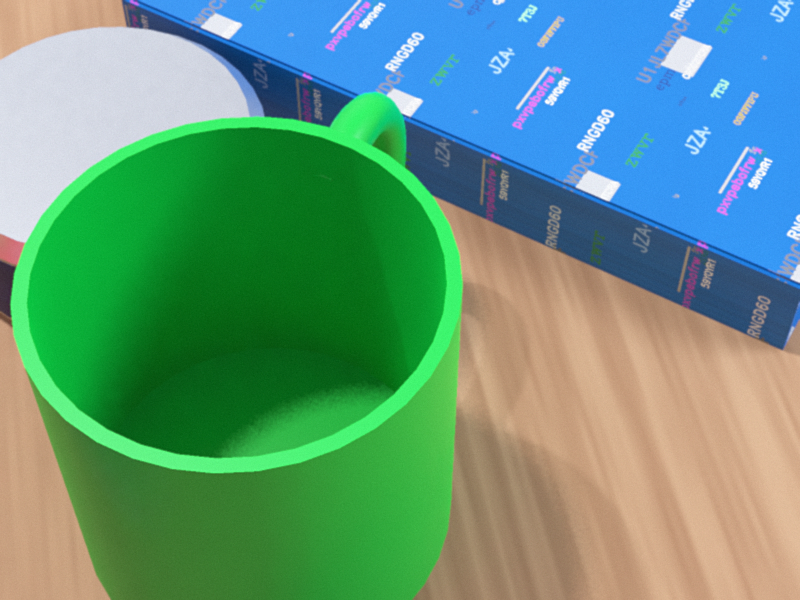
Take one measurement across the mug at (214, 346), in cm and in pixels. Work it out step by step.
Physical size ≈ 8.3 cm
Edge pixels: (17, 346), (458, 346)
Size in the image = 458 − 17 = 441 px
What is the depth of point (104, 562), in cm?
32.4
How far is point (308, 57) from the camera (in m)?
0.413
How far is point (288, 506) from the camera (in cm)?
28.0
